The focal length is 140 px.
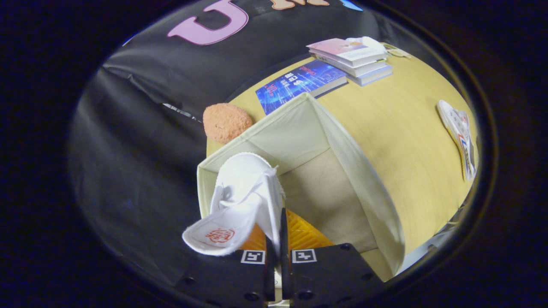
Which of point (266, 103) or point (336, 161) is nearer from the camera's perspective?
point (336, 161)

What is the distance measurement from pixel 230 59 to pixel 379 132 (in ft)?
2.105

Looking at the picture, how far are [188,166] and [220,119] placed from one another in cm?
36.8

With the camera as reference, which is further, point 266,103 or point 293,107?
point 266,103

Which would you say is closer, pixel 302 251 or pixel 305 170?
pixel 302 251

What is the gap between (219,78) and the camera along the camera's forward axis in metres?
0.512

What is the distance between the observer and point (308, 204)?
25.3cm

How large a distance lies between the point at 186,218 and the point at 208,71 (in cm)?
73.4

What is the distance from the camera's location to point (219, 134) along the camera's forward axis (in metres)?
0.380

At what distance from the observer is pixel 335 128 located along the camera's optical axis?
13.9 centimetres

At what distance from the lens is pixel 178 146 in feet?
1.796

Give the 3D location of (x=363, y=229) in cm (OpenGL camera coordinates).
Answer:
(15.2, -14.4, -18.6)

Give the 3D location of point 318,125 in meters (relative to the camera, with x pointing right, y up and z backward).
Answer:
(0.061, 0.057, -0.198)

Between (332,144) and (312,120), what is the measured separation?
7.2cm

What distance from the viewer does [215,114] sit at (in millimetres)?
375

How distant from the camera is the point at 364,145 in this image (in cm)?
24.4

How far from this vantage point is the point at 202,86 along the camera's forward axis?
20.23 inches
